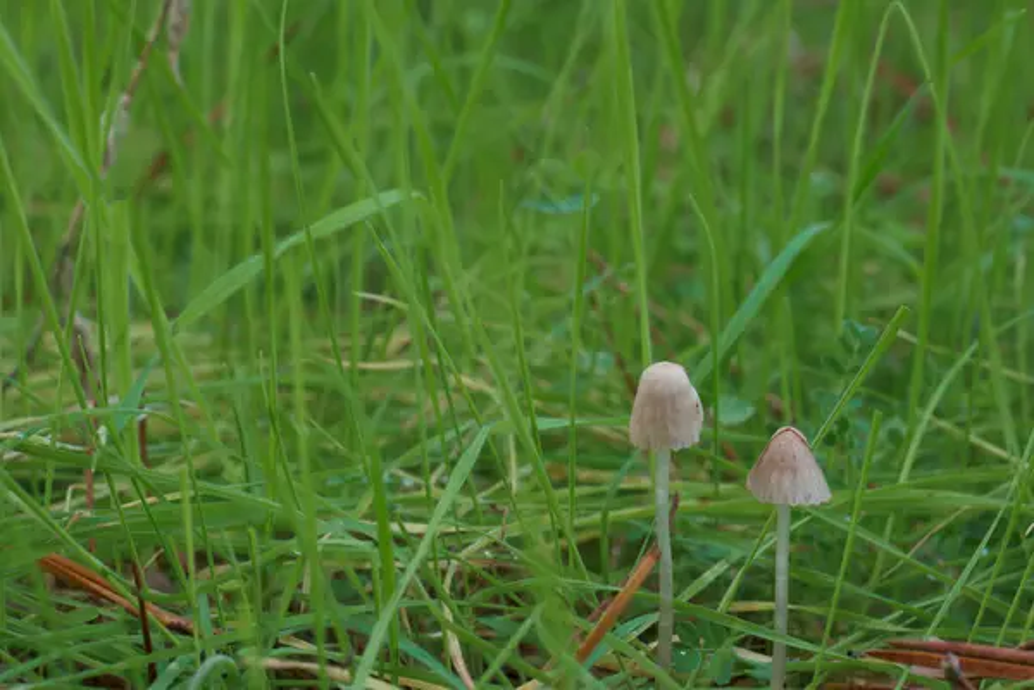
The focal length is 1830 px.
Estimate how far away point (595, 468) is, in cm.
56.7
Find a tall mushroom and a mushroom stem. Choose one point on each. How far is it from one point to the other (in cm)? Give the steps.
Tall mushroom: at (664, 435), depth ≈ 42.7 cm
Mushroom stem: at (664, 561), depth ≈ 43.9 cm
Gap in the image plane ≈ 3.1 cm
Depth gap = 43.9 - 42.7 = 1.2 cm
Distance = √(gap in the image plane² + depth gap²) = √(3.1² + 1.2²) = 3.3 cm
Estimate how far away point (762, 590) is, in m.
0.502
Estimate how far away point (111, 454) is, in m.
0.450
